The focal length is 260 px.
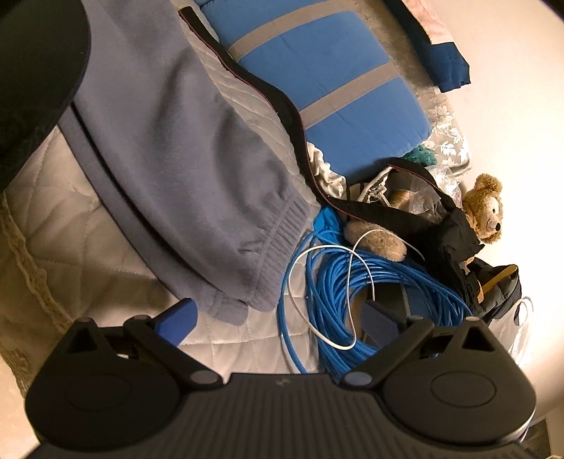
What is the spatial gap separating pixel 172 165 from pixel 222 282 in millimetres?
97

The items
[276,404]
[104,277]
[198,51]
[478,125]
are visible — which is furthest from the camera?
[478,125]

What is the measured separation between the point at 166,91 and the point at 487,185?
38.26 inches

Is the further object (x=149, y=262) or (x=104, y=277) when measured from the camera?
(x=149, y=262)

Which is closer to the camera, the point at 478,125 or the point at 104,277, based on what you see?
the point at 104,277

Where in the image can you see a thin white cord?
(328, 282)

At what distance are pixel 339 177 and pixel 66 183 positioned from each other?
0.510 meters

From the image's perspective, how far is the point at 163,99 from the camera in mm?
188

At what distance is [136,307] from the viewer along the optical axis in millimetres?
143

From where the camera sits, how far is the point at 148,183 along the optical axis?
161mm

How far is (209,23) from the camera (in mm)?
441

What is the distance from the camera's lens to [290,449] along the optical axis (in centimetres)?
3.6

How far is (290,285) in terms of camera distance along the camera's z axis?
0.992 feet

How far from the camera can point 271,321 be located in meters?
0.244

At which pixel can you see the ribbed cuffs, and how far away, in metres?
[282,240], 0.232 metres

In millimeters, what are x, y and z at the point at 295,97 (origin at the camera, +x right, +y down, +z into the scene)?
(30, -300, 499)

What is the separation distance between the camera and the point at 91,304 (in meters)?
0.122

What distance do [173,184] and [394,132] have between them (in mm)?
532

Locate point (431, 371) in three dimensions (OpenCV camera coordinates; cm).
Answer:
(3.9, 3.4, 5.4)
